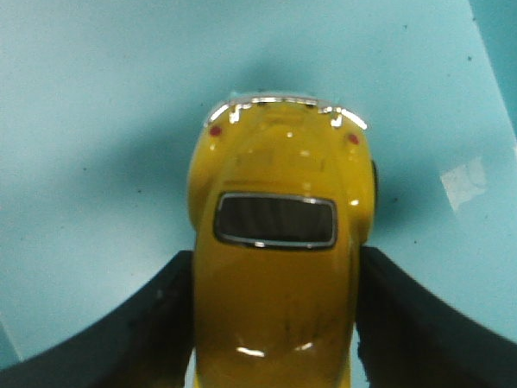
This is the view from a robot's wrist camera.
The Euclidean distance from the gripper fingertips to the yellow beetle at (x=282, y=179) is 1.7 in.
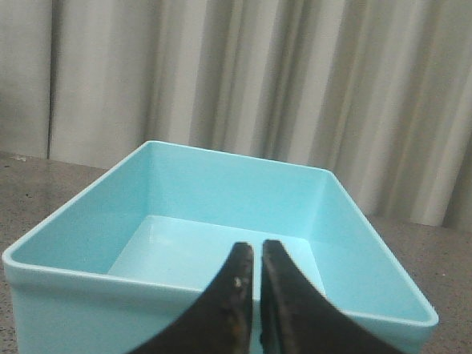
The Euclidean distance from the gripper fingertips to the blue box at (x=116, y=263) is 12.5 in.
